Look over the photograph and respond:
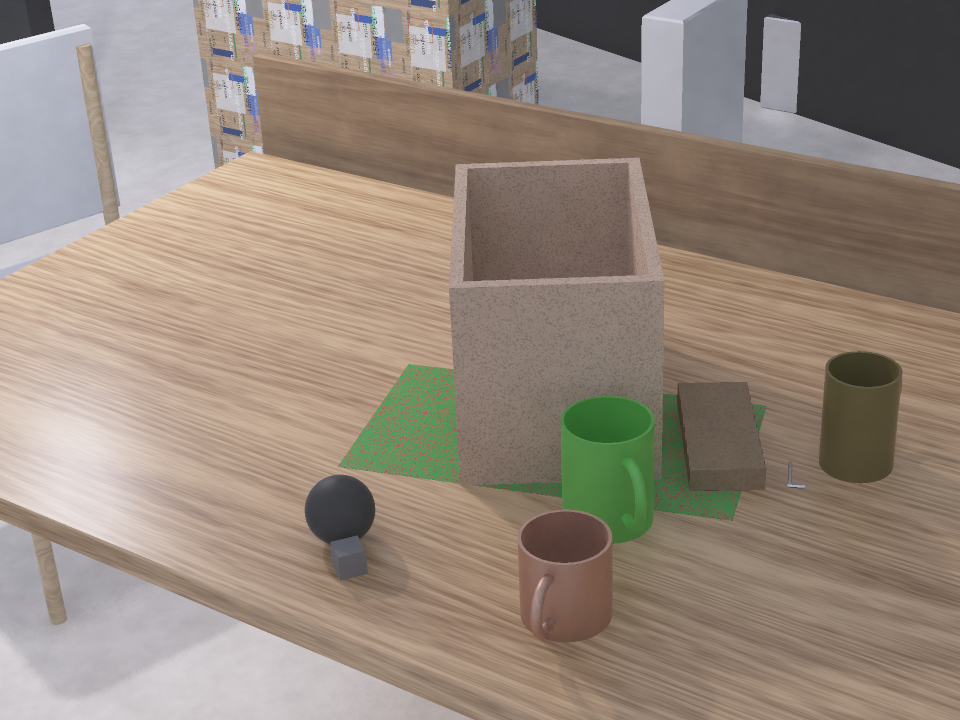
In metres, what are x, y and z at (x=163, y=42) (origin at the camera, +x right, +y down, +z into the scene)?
(-1.062, -1.066, 5.424)

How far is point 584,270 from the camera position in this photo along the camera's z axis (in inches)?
71.31

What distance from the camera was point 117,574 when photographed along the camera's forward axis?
2.819 meters

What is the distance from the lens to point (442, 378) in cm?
179.8

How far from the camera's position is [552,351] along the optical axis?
5.034 feet

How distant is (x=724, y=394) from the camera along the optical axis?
169.1 centimetres

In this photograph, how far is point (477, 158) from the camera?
7.336 feet

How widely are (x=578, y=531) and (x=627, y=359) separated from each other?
19.6cm

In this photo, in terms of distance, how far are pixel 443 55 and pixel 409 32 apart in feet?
0.303

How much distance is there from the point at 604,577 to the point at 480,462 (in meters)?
0.257

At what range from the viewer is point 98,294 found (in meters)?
2.019

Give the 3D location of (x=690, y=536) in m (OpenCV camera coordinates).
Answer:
(0.198, 0.166, 1.519)

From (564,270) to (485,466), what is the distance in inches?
12.17

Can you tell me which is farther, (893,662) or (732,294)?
(732,294)

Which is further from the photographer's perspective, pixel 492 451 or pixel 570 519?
pixel 492 451

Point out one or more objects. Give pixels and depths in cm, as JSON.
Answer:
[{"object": "ball", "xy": [339, 508], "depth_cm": 149.0}, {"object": "box", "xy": [720, 437], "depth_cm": 161.9}]

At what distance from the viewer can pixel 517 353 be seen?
60.47 inches
